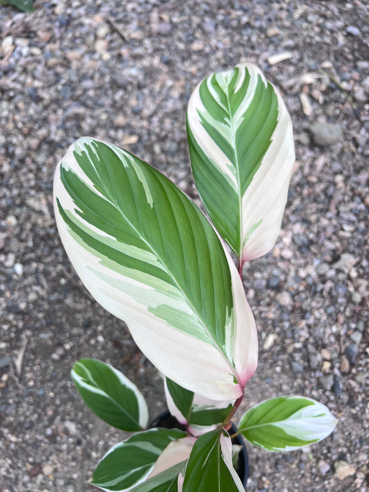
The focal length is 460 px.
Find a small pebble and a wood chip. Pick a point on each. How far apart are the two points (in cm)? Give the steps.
Small pebble: pixel (325, 134), depth ≈ 42.3 cm
Wood chip: pixel (21, 354), depth ≈ 39.2 cm
Gap in the image plane ≈ 33.5 cm
Depth gap = 42.3 − 39.2 = 3.1 cm
Total distance = √(gap in the image plane² + depth gap²) = √(33.5² + 3.1²) = 33.6 cm
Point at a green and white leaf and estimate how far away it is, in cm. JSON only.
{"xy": [156, 267], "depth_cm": 21.4}
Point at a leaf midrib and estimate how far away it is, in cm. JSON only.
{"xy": [237, 174], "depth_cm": 25.2}
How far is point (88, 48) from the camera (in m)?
0.434
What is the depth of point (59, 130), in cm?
42.3
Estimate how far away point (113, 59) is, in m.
0.435
